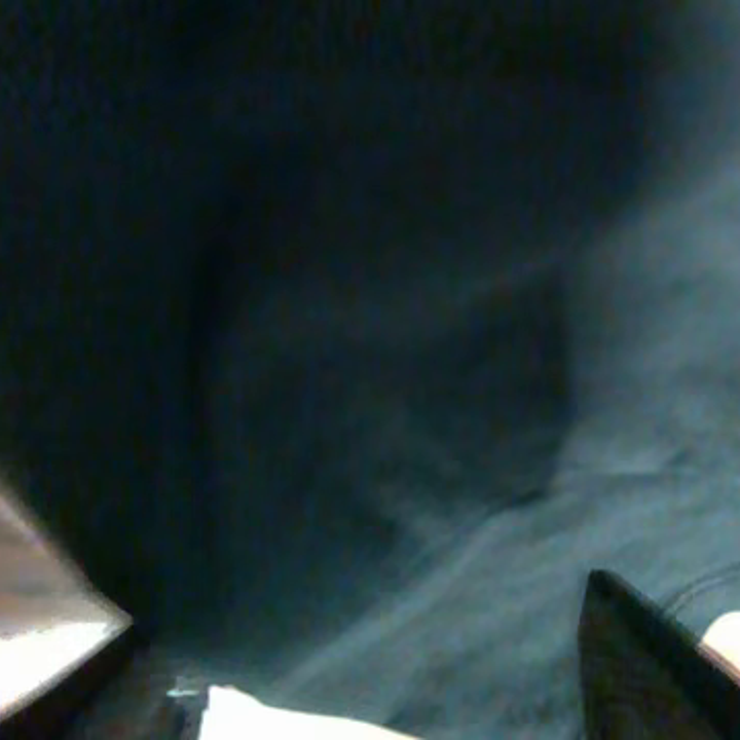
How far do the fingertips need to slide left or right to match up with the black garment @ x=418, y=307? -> Maybe 5 mm right.
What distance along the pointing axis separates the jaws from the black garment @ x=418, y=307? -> Approx. 7 mm.
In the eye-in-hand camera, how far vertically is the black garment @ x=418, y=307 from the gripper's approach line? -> Estimate: 43 mm up.
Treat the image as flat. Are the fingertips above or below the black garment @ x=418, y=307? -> In the image, the fingertips are below the black garment @ x=418, y=307.
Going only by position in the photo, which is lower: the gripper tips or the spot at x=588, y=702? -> In the photo, the spot at x=588, y=702 appears lower than the gripper tips.
